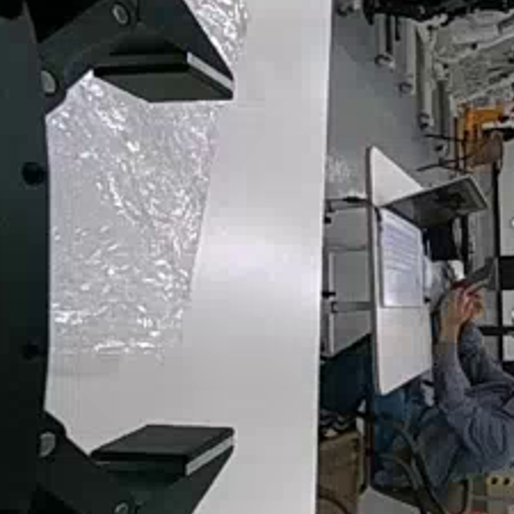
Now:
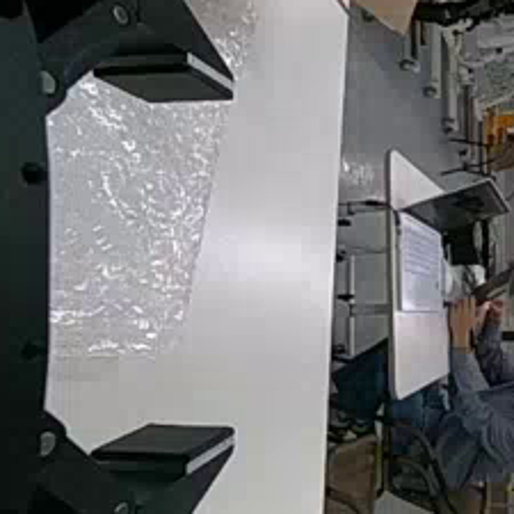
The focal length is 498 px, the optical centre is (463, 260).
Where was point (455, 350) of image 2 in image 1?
[437, 346]
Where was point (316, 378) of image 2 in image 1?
[308, 375]
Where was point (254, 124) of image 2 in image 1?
[246, 123]
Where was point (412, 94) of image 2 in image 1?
[387, 90]
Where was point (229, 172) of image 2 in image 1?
[223, 171]
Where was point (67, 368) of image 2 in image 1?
[73, 368]
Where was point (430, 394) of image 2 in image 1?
[412, 389]
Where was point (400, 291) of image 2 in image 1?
[382, 287]
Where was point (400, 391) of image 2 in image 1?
[383, 387]
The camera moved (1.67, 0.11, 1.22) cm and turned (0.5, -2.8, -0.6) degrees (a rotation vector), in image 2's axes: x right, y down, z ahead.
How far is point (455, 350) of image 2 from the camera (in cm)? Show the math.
Same point in image 1: (437, 346)
Lens distortion: small
With the camera's turn undone = (437, 346) rotated by (-0.5, 2.8, 0.6) degrees = (460, 350)
Shift in x = 460 - 455 = 5 px, too small to triangulate
Depth by eye ≈ 163.2 cm
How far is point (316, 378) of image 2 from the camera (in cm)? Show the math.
Same point in image 1: (308, 375)
Lens distortion: small
With the camera's turn undone = (308, 375) rotated by (-0.5, 2.8, 0.6) degrees = (333, 376)
Shift in x = 333 - 316 = 17 px
Pixels from centre = 333 - 463 = -130 px
Depth = (focal length × move right - pixels from centre × move ahead) / shift = (498 × 1.67 - (-130) × 1.22) / 17 = (831.66 - (-158.6)) / 17 = 990.26 / 17 = 58.3 cm
